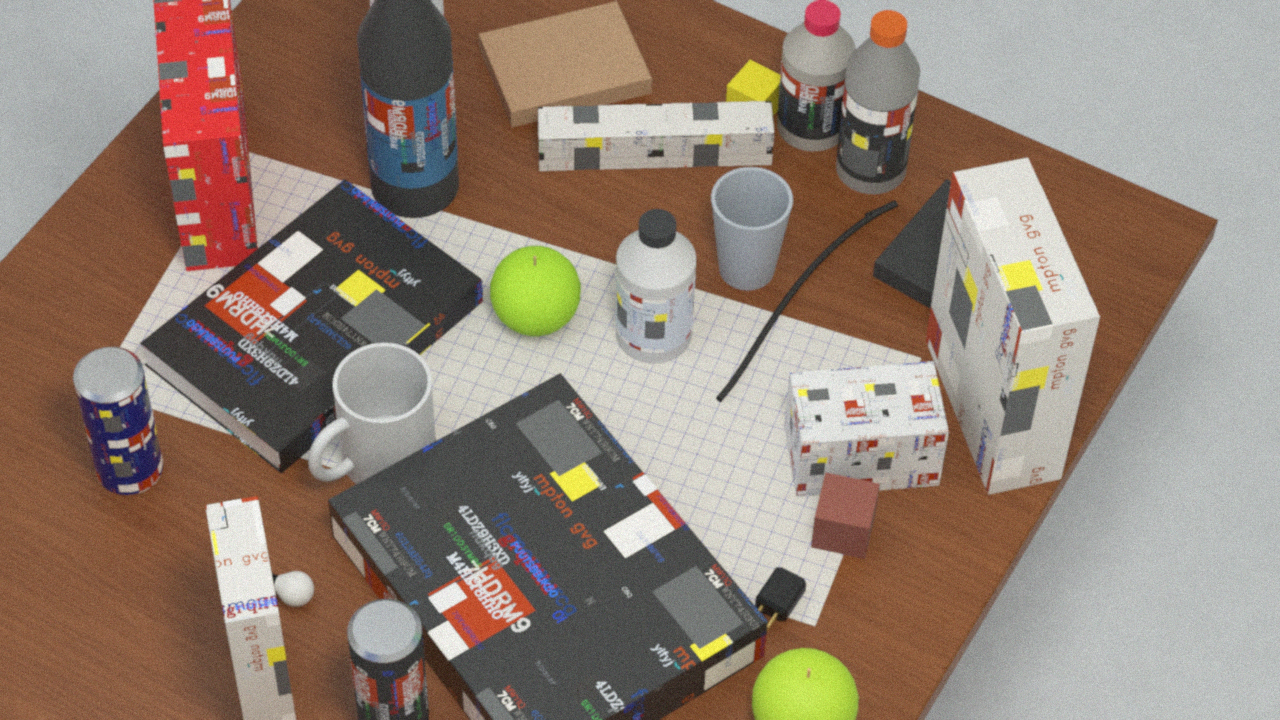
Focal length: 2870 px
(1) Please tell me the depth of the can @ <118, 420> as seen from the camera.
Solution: 219 cm
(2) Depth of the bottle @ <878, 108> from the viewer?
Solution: 238 cm
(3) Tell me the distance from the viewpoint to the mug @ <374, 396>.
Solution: 229 cm
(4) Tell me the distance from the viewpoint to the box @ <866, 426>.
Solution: 223 cm
